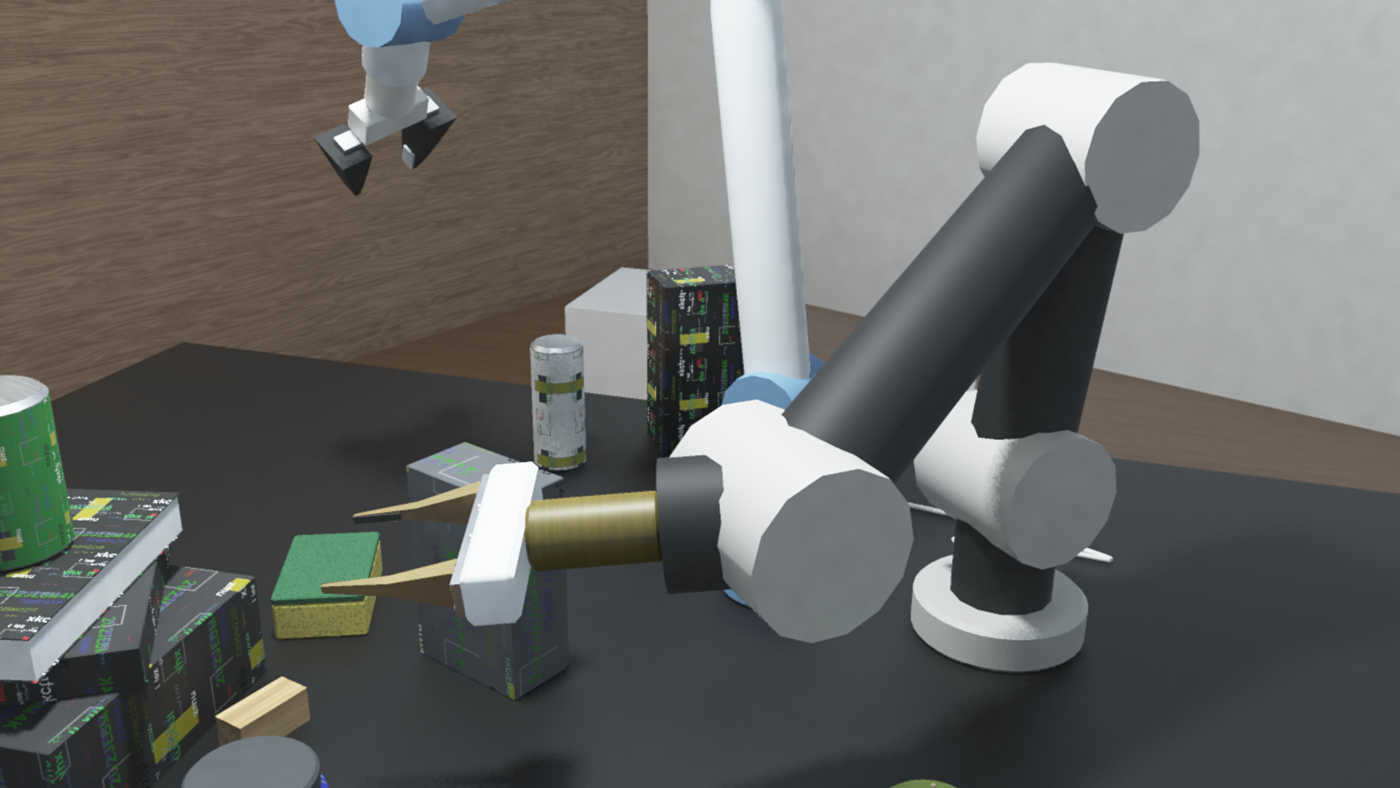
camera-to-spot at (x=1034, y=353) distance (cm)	90.8
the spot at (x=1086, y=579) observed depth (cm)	109.9
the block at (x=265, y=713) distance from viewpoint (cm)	85.8
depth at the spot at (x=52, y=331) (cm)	311.4
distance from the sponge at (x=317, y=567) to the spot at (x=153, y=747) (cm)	22.7
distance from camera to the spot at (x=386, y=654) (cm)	97.5
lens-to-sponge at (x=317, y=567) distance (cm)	102.6
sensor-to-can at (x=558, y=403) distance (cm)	126.5
